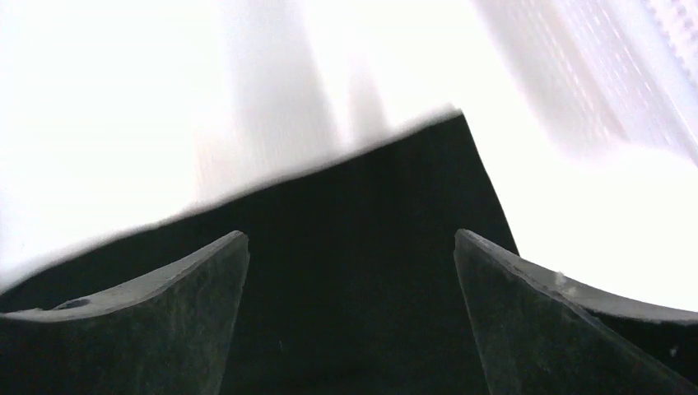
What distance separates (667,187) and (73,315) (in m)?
0.327

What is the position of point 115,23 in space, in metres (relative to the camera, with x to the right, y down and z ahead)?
(-0.187, -0.139, 0.276)

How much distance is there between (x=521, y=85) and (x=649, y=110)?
8.7 cm

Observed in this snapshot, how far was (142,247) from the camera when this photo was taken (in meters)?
0.286

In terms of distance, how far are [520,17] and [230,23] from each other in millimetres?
212

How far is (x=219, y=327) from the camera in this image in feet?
0.380

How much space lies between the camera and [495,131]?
0.253 meters

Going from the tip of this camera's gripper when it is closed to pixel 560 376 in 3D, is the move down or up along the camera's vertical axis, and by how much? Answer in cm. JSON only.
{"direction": "down", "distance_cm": 2.1}

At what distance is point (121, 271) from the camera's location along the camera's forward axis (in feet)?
0.951

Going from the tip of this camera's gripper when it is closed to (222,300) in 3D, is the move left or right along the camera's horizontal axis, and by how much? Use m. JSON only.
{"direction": "left", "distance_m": 0.043}

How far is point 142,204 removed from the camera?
28.4 cm

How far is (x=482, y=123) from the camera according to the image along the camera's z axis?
25.4 cm

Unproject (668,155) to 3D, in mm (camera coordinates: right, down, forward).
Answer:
(220, -30, 243)

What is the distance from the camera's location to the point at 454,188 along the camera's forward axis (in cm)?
25.9

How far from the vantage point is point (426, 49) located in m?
0.255

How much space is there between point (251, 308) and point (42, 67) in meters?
0.259

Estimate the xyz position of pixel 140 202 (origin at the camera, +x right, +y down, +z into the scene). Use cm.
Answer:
(-17.1, 0.2, 28.4)

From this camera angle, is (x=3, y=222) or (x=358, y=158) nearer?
(x=358, y=158)

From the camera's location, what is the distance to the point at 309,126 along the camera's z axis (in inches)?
10.50

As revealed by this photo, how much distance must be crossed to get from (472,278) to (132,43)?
303 mm

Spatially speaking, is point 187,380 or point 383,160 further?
point 383,160

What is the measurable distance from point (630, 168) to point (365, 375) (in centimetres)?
24.7

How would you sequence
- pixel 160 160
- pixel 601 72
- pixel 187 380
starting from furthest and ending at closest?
1. pixel 160 160
2. pixel 601 72
3. pixel 187 380

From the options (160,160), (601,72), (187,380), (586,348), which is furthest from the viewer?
(160,160)

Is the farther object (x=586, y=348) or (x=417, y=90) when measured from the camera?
(x=417, y=90)

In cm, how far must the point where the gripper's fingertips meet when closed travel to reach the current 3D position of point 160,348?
8.3

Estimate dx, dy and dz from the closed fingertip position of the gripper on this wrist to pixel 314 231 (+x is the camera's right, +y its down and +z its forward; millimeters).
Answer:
(-29, 8, 122)
